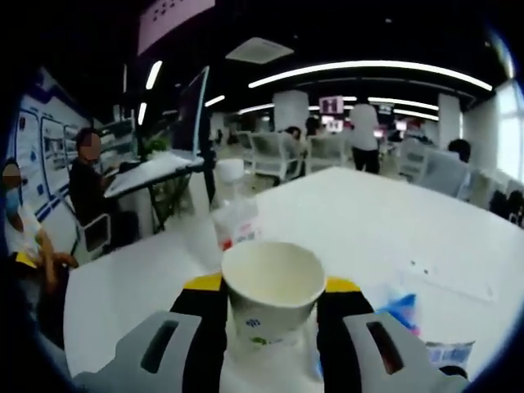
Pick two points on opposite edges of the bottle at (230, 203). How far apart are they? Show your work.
Physical span ≈ 4.4 cm
Endpoints: (217, 206), (254, 198)
Span in pixels = √((254 − 217)² + (206 − 198)²) = 38 px
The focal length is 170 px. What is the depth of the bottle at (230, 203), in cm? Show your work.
Depth = focal length × physical span / span in pixels = 170 × 4.4 / 38 = 19.7 cm
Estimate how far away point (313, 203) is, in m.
0.480
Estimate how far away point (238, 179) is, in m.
0.188
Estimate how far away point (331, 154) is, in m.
1.864
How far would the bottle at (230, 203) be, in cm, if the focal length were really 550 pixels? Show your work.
Depth = focal length × physical span / span in pixels = 550 × 4.4 / 38 = 63.7 cm
